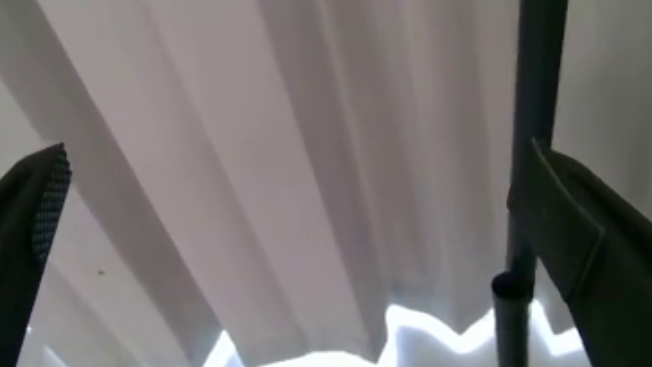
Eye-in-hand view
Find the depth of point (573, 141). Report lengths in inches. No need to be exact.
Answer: 36 inches.
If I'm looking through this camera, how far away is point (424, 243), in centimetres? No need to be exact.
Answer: 107 centimetres.
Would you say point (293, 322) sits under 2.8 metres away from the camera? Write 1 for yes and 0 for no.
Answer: 1
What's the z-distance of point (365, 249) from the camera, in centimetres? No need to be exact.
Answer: 109 centimetres.
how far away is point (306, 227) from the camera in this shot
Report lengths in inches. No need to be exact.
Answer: 40 inches.
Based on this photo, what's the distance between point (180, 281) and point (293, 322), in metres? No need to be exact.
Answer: 0.25 metres.
